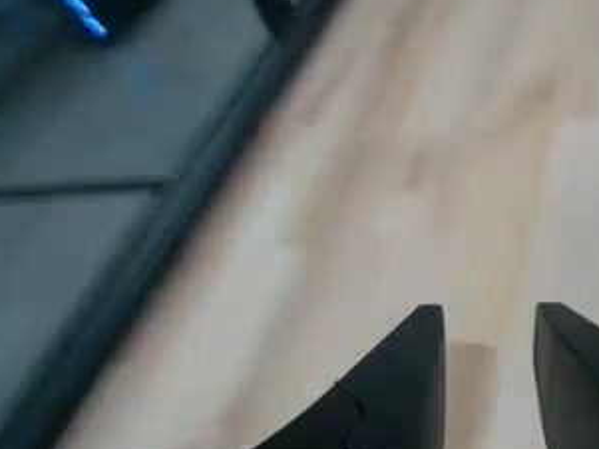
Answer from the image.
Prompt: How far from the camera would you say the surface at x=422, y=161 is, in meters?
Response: 0.383 m.

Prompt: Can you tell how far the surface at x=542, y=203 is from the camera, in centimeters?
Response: 31.3 cm.

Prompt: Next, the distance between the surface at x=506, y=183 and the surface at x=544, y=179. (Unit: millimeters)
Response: 21 mm.

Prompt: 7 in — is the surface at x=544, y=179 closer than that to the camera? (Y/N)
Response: N.

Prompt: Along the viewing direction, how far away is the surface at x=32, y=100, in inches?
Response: 140.5 in.

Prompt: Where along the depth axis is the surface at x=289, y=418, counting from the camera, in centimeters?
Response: 30.6 cm.

